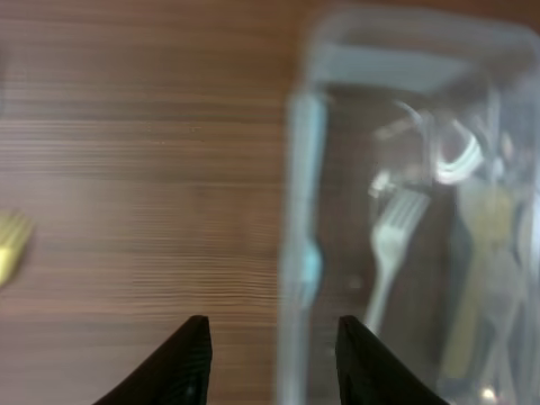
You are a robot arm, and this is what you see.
- Side of the white plastic fork at (393, 231) with respect to the end effector: left or right?
- Hmm, right.
- What's the along-axis gap between the gripper tips and the white plastic fork at (393, 231) (inches)? A rough figure will do.
- 7in or so.
